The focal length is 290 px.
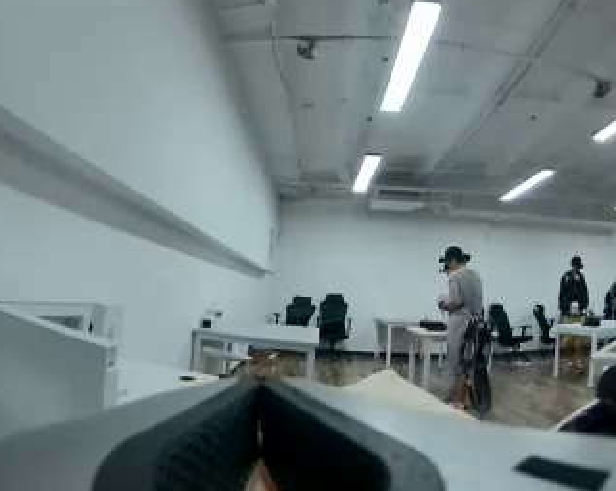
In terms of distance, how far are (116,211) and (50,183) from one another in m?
0.40

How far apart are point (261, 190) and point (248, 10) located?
2.25 m

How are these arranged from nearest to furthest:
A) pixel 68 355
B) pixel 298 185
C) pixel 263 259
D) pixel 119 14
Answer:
pixel 68 355 → pixel 119 14 → pixel 263 259 → pixel 298 185

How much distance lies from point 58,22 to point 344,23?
2042 mm

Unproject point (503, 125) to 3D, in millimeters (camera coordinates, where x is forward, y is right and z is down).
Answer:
(3366, 2615, -1536)

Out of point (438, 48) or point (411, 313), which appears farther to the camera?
point (411, 313)

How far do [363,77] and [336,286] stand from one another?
10.921ft

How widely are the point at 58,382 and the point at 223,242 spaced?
207.8cm

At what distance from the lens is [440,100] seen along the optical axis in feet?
9.84

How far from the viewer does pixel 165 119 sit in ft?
4.24

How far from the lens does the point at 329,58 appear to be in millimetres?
2405

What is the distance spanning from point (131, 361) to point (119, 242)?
0.57 metres

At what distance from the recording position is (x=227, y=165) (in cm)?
230.2

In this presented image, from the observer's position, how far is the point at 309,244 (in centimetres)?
508.3

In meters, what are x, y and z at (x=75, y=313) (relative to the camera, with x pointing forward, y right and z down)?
(0.591, -0.587, 0.183)

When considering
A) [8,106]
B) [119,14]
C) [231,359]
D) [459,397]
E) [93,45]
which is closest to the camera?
[8,106]

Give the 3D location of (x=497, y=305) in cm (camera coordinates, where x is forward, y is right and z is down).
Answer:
(489.3, 347.8, 110.0)

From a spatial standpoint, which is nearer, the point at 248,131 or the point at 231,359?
the point at 231,359

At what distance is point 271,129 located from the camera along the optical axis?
334.1 cm

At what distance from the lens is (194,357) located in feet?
6.78

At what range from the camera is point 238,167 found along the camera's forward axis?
2652 millimetres

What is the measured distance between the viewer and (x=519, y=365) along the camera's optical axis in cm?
415.7

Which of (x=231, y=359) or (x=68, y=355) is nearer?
(x=68, y=355)
